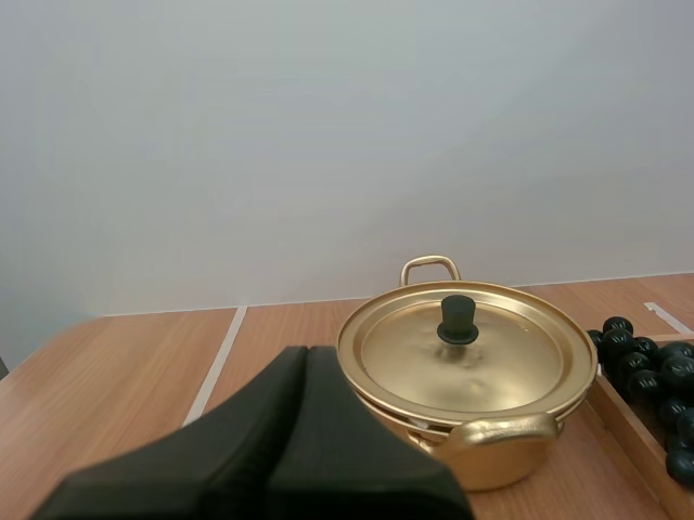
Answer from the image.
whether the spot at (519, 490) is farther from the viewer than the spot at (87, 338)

No

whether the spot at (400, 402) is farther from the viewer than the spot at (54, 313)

No

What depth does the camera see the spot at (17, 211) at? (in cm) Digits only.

47

